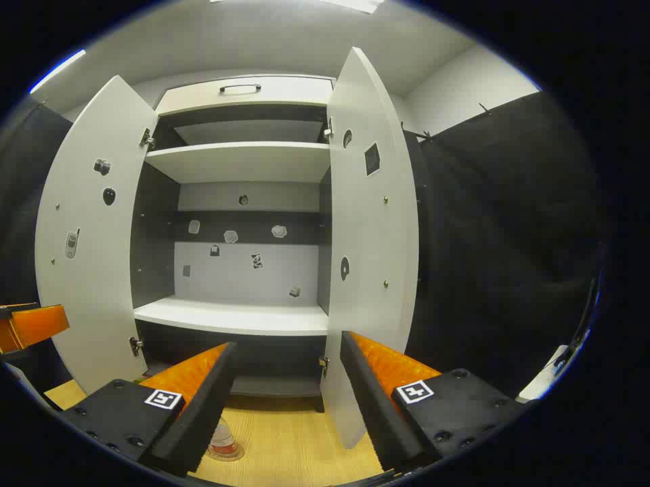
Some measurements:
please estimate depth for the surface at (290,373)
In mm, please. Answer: 526 millimeters.
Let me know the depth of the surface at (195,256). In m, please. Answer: Depth: 0.615 meters.
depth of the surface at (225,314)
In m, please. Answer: It's 0.448 meters away.
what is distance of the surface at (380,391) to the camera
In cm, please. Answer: Looks like 7.5 centimeters.
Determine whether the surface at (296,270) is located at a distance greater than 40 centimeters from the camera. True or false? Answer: true
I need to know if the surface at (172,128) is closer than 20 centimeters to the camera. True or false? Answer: false
